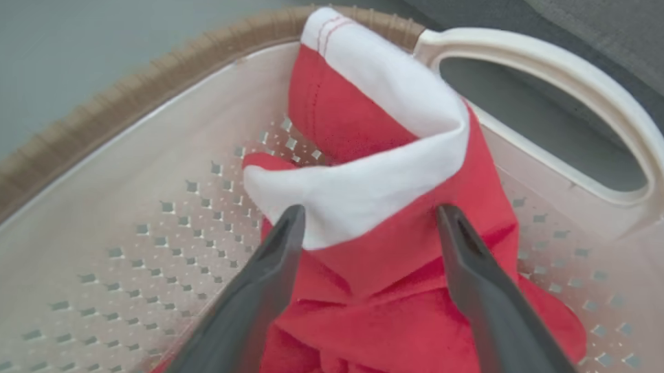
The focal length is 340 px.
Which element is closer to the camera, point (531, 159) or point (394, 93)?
point (394, 93)

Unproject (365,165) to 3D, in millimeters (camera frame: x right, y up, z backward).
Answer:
(11, 7, -106)

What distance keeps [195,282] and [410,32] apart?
17.3cm

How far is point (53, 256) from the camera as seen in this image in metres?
0.118

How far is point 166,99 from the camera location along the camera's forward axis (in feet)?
0.401

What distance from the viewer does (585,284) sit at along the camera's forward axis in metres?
0.147

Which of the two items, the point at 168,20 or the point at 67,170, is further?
the point at 168,20

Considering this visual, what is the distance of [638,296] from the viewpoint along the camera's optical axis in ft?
0.408

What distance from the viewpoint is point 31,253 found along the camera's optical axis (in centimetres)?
11.1

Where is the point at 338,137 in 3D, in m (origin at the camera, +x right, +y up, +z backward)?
(0.003, 0.020, -0.137)

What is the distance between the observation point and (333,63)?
127mm

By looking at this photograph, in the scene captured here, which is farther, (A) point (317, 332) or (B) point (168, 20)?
(B) point (168, 20)

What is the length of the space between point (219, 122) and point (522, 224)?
155 millimetres

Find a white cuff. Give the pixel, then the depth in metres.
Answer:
[369, 183], 0.108 metres

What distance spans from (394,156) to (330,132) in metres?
0.043

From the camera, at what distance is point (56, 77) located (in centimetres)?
28.6

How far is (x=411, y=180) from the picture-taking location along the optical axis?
4.20 inches

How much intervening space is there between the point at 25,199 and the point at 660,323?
23.2cm
